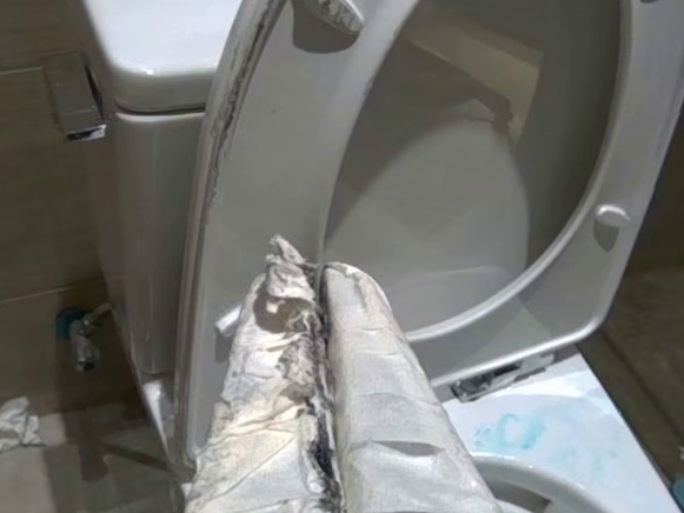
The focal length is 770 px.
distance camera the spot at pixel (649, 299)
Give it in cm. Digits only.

135.8

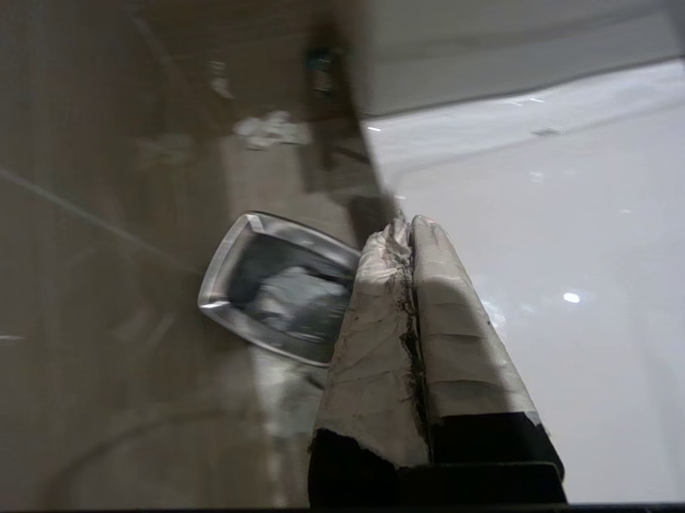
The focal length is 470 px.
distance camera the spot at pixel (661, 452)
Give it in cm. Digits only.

42.2

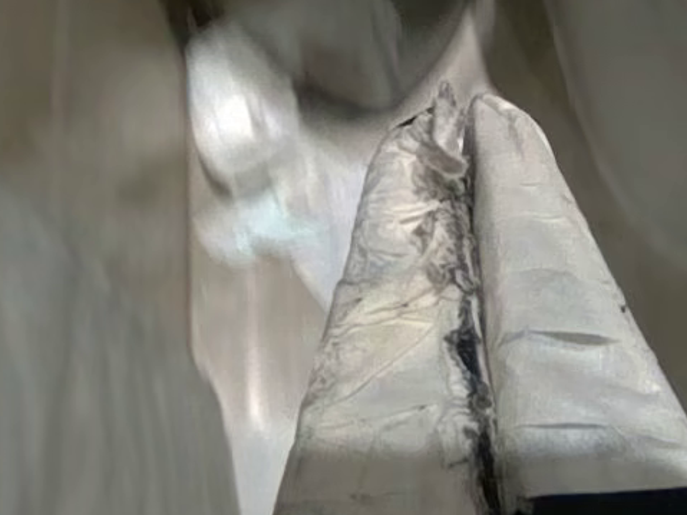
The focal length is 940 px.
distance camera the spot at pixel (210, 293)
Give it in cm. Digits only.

79.4

